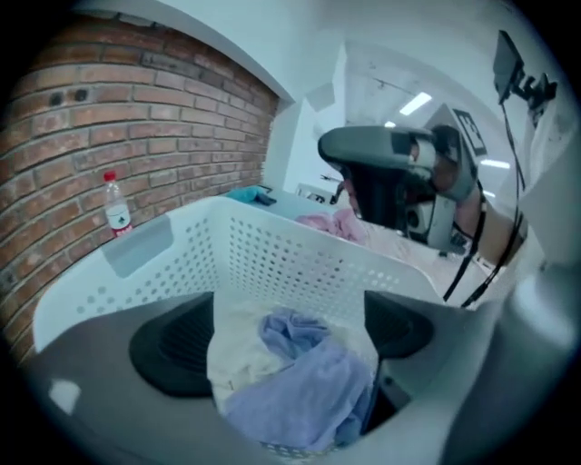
**camera to the spot at pixel (291, 150) distance pls**
Its depth is about 37.5 inches.

**Tell which is farther away: the spot at pixel (249, 107) or the spot at pixel (399, 135).**
It's the spot at pixel (249, 107).

**Checking: how far is the spot at pixel (382, 176) from my camera right now?**
The camera is 4.8 inches from the spot at pixel (382, 176).

**What is the Euclidean distance between the spot at pixel (241, 209) and the spot at pixel (175, 197)?**
About 19.9 inches, straight-line.

**Which is nearer in depth, the spot at pixel (175, 197) or the spot at pixel (275, 253)?**
The spot at pixel (275, 253).

**Report the depth value at the spot at pixel (241, 209).**
Roughly 7.5 inches from the viewpoint.

**Tell me the distance between the spot at pixel (382, 176) and the spot at pixel (275, 253).**
Estimated: 6.7 inches.

